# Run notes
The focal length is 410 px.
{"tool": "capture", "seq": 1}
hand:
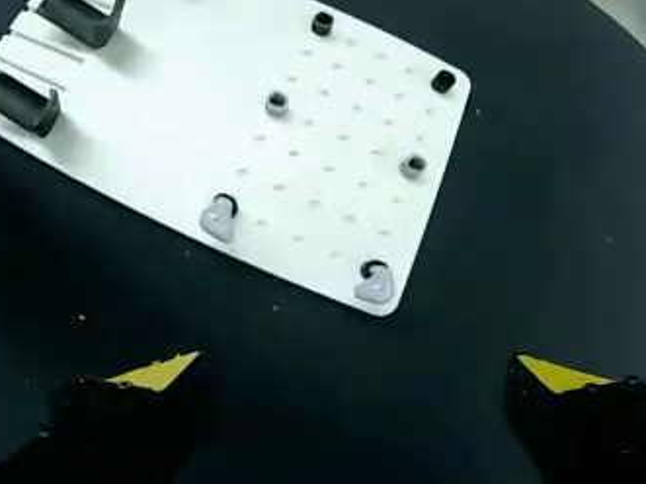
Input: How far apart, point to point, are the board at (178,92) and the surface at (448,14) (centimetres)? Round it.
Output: 19
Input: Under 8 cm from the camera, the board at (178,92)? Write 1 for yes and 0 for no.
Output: 0
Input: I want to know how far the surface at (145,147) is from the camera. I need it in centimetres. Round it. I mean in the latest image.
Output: 20
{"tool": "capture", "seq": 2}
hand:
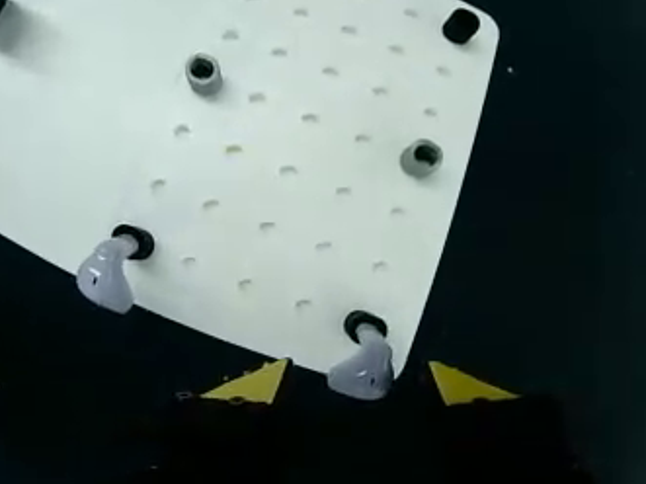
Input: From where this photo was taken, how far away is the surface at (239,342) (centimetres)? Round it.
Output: 13
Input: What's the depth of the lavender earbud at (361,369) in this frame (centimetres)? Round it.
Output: 11
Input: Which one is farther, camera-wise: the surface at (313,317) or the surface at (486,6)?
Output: surface at (486,6)
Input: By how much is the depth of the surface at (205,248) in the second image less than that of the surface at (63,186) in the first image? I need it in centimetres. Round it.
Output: 6
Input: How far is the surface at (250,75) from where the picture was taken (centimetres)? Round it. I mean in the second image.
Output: 14
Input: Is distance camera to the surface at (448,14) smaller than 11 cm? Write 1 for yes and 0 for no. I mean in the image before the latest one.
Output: 0
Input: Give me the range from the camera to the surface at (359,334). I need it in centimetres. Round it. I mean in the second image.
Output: 12
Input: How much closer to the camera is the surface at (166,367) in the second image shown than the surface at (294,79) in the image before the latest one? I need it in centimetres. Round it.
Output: 8
